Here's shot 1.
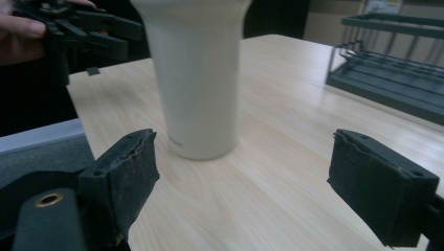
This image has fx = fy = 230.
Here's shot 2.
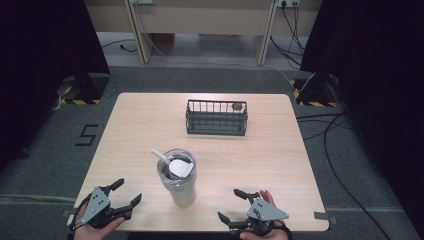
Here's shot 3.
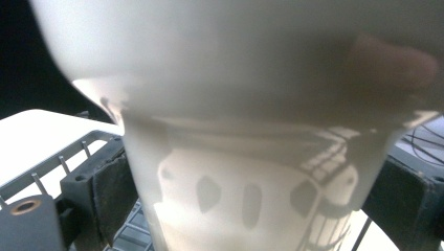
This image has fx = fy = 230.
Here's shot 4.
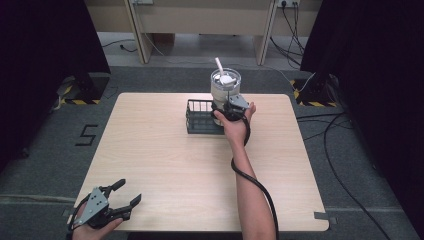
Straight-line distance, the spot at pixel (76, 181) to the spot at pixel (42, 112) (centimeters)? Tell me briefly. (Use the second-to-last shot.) Just about 49.1 cm.
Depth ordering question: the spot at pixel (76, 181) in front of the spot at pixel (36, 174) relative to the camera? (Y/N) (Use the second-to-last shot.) Y
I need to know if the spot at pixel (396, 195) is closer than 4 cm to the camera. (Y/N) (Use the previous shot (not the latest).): N
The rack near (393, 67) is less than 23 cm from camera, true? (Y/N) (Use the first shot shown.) N
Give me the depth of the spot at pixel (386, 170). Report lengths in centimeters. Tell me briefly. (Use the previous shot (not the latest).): Roughly 7.2 cm.
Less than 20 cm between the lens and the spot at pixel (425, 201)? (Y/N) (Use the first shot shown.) Y
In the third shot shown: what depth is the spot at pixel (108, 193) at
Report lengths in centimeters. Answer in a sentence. That's 7.0 cm.
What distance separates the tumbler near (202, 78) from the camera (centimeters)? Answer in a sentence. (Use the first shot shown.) I'd estimate 18.5 cm.
